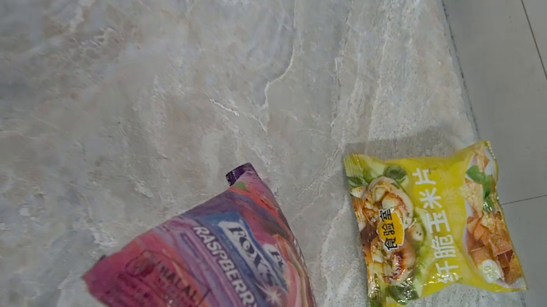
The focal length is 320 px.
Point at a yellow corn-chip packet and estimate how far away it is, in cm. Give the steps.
Pixel: (435, 230)
Edge pixels: (360, 236), (502, 210)
Size in the image = sqrt((502 - 360)^2 + (236 - 210)^2) = 144 px
Actual size ≈ 12.8 cm
Distance = focal length * actual size / size in the image = 320 * 12.8 / 144 = 28.4 cm
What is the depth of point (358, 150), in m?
0.31
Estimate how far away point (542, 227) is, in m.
0.36
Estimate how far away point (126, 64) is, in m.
0.26
